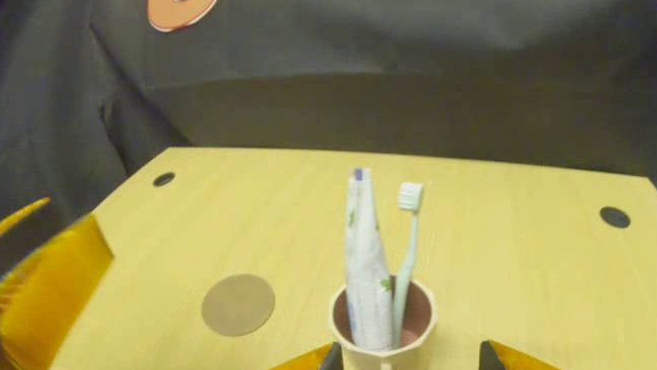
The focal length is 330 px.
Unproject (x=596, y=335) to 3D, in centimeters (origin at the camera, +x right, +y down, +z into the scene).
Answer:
(26.1, 17.5, 21.2)

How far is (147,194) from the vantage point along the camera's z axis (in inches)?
24.38

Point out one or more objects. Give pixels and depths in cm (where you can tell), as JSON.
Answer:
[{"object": "cup", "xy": [384, 346]}, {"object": "desktop", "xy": [536, 277], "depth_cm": 30.3}]

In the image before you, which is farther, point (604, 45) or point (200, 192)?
point (200, 192)

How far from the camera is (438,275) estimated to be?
340 millimetres

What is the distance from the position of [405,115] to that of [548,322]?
0.420m

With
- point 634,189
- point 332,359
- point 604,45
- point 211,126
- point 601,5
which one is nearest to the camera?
point 332,359

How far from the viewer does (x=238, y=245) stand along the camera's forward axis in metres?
0.440

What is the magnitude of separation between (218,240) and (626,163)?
70.9 centimetres

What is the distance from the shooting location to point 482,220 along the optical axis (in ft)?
1.334

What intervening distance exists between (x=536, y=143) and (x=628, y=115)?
0.179 m

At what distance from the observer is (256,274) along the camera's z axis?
1.270 ft

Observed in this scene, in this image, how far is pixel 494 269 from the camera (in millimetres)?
330

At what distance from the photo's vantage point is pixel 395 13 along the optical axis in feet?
1.394

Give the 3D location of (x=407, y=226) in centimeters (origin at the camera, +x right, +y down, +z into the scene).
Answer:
(10.5, 6.4, 42.2)

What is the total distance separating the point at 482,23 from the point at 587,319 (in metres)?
0.461

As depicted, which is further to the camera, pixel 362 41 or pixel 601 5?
pixel 362 41

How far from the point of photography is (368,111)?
55.3 centimetres
